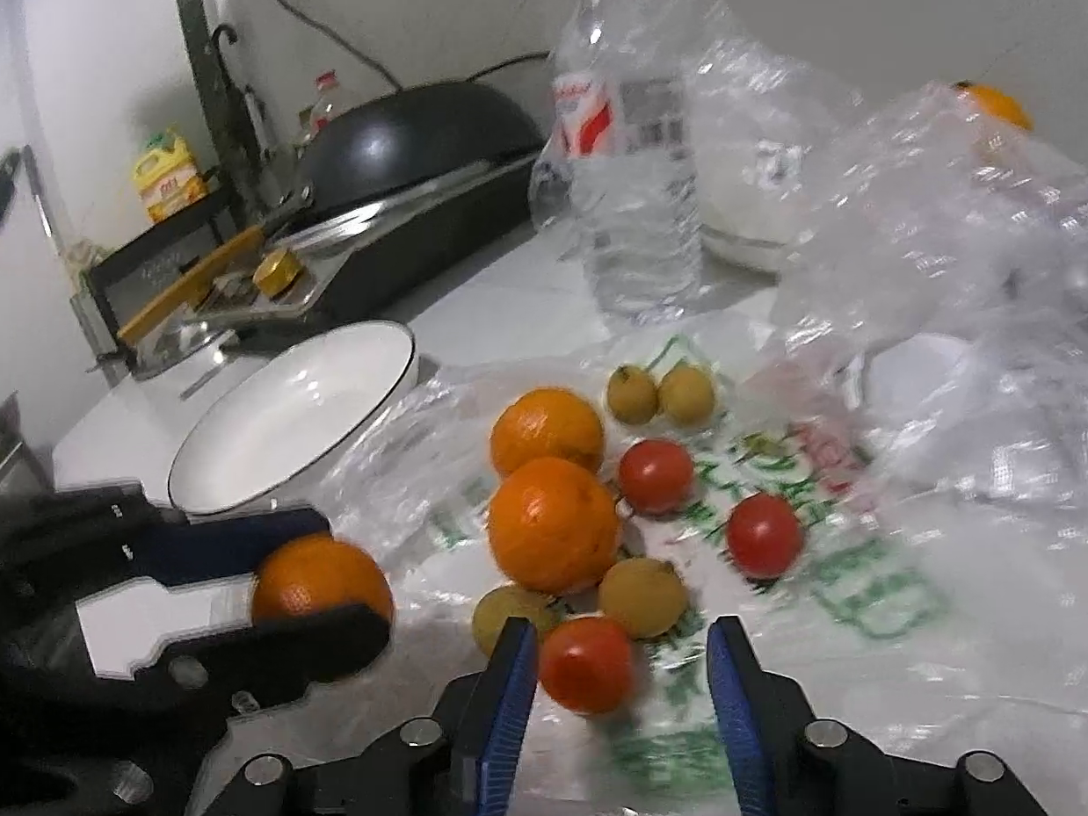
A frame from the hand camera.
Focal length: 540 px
Q: Give the depth of the red tomato at [762, 526] relative to the camera. (Unit: m)
A: 0.166
Q: Jaw opening for the red tomato at [762, 526]? (Unit: m)
A: 0.024
